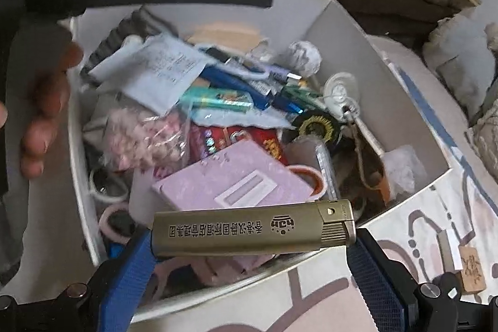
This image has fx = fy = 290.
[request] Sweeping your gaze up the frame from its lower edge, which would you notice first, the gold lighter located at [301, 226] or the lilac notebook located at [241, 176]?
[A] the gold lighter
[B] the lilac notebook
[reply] [A]
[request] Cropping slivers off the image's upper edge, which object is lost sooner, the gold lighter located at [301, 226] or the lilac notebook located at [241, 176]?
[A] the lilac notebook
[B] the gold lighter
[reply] [A]
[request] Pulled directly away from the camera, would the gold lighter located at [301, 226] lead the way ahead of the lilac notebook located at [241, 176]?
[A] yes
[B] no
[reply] [B]
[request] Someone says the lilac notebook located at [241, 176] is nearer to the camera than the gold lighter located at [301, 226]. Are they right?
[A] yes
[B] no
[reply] [B]
